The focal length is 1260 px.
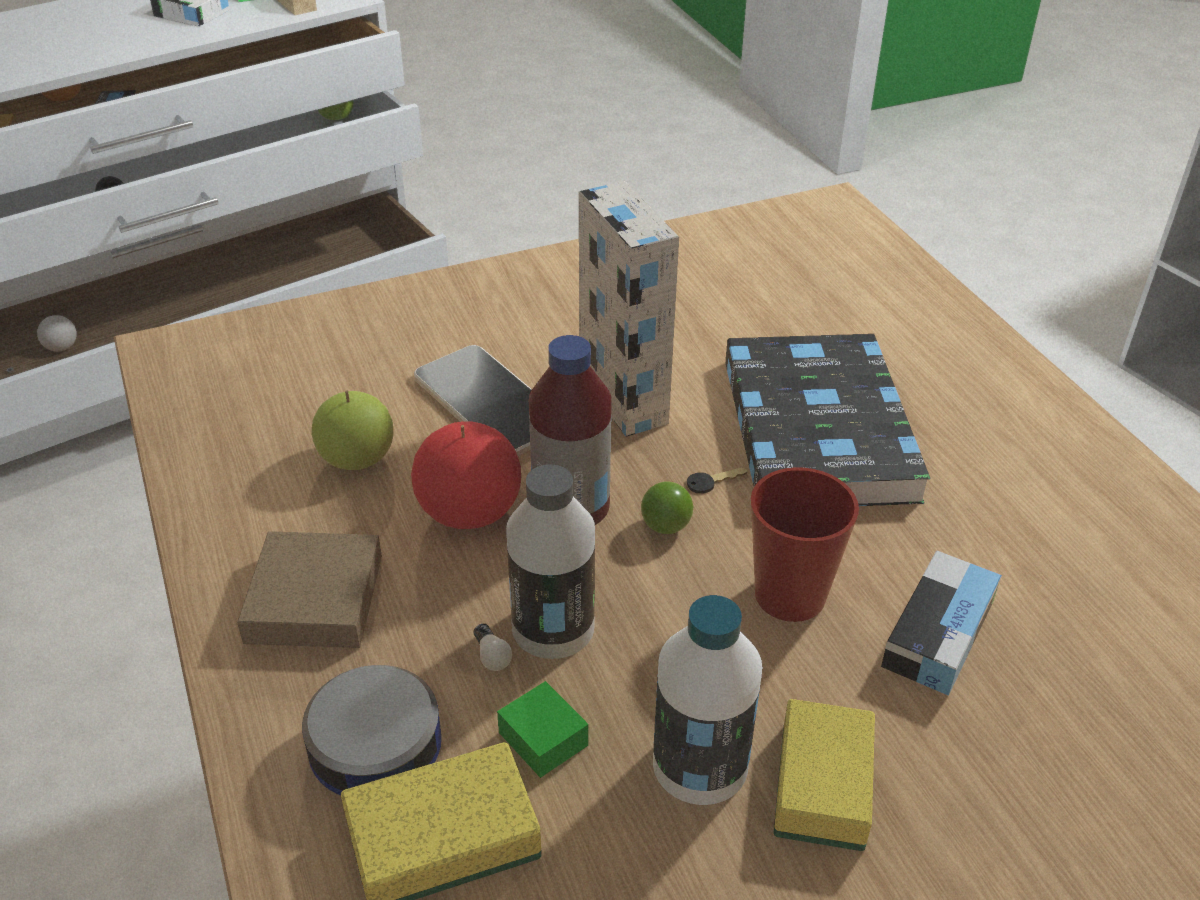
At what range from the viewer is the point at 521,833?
0.733 m

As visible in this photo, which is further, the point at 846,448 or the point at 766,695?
the point at 846,448

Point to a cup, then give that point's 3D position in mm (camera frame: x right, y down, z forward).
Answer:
[794, 561], at (131, 75, 847)

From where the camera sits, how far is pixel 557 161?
8.953ft

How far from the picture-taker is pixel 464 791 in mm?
754

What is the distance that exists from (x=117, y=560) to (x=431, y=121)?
1.422 meters

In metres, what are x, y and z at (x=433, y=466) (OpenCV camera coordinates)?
(-0.122, 0.012, 0.921)

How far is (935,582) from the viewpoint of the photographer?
2.915 feet

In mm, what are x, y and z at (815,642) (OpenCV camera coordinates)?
(151, 135, 883)

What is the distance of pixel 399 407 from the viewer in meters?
1.078

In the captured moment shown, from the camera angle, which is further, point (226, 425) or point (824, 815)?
point (226, 425)

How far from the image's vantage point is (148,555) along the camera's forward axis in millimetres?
1825

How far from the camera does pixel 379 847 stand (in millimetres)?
725

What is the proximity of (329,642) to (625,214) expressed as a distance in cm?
38.7

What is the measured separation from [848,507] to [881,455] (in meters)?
0.141

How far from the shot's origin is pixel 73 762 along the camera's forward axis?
5.105 ft

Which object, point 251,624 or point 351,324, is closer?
point 251,624

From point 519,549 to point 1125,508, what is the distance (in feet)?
1.630
